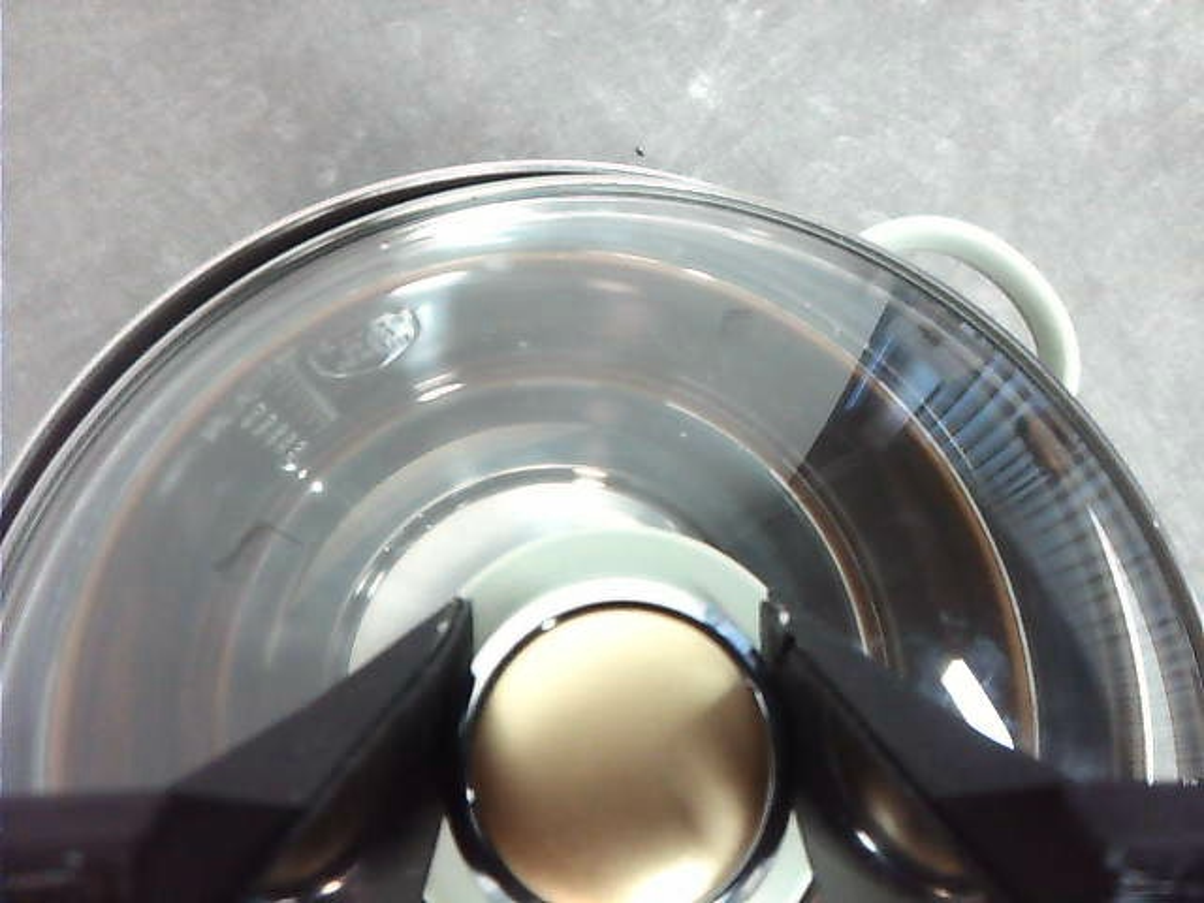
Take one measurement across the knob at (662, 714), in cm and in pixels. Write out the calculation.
Actual size ~ 3.9 cm
Edges: (465, 714), (776, 714)
Apparent size = 776 - 465 = 311 px
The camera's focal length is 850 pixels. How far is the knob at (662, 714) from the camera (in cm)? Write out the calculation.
Depth = focal length * actual size / apparent size = 850 * 3.9 / 311 = 10.7 cm
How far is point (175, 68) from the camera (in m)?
0.345
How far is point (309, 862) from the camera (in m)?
0.077
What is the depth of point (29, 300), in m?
0.321
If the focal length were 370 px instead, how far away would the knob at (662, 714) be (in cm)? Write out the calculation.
Depth = focal length * actual size / apparent size = 370 * 3.9 / 311 = 4.6 cm
